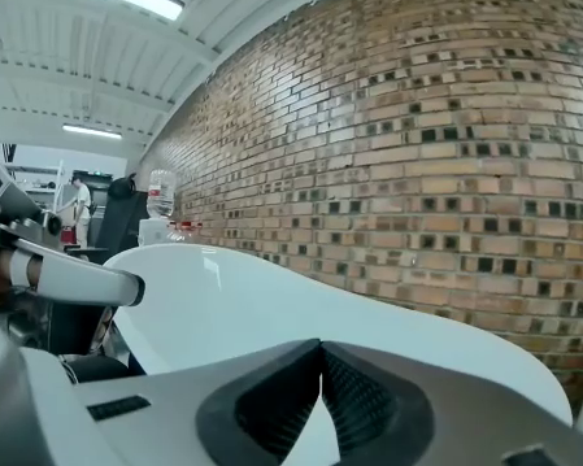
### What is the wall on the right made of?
Tan and dark bricks

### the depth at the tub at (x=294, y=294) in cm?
79.2

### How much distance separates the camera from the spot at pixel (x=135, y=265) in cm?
64.2

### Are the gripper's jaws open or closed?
The gripper's jaws look closed, with their tips together.

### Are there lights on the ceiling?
Yes, there are lights on the ceiling.

